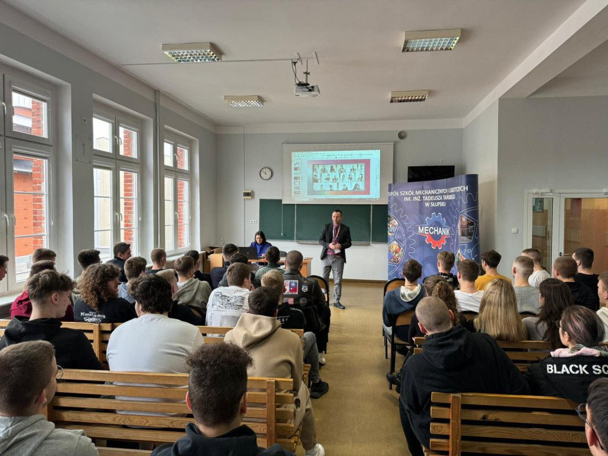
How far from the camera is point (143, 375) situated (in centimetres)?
174

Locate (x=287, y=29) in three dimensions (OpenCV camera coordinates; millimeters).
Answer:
(-176, -2132, 4168)

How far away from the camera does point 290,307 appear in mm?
3223

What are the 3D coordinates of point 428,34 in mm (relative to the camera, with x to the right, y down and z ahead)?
(1332, -2075, 4145)

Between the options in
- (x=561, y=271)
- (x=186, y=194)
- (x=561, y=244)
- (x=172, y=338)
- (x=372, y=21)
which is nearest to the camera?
(x=172, y=338)

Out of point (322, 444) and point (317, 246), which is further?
point (317, 246)

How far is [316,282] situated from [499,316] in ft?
5.49

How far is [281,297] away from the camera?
3.07 meters

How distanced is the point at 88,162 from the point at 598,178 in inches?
288

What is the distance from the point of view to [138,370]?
1.90 m

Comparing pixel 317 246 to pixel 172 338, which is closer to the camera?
pixel 172 338

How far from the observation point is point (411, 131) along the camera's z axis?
838cm

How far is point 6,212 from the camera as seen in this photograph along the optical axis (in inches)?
158

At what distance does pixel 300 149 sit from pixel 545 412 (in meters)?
7.57

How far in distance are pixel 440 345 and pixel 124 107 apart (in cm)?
554

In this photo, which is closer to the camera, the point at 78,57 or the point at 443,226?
the point at 78,57

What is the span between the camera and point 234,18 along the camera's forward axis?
12.8ft

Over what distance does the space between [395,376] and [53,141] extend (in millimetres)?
4569

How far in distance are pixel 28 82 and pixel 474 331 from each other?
4.96 meters

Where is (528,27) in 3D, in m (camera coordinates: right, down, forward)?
(2.36, -2.11, 4.07)

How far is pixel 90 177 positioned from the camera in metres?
5.01

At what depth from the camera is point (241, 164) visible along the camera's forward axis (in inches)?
357

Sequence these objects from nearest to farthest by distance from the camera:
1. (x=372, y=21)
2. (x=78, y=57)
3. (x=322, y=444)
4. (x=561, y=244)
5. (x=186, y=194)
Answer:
(x=322, y=444)
(x=372, y=21)
(x=78, y=57)
(x=561, y=244)
(x=186, y=194)
